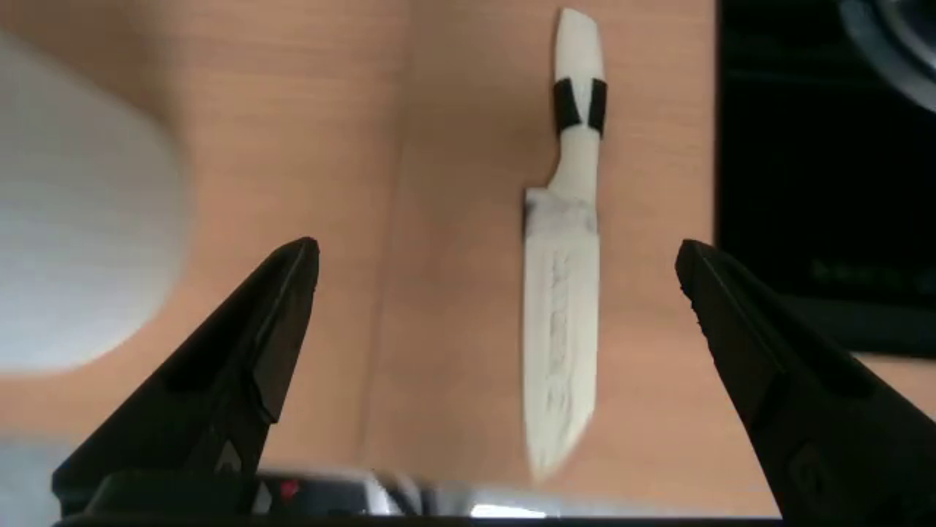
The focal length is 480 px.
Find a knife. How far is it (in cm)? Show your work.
Position in the image: (560, 226)
Edges: (525, 243), (598, 246)
Apparent size = √((598 − 525)² + (246 − 243)²) = 73 px
Real size ≈ 4.5 cm
Distance from the camera = focal length × real size ÷ apparent size = 480 × 4.5 ÷ 73 = 29.6 cm
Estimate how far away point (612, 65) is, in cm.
32.1
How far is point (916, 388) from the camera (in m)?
0.285
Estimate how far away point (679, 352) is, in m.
0.291
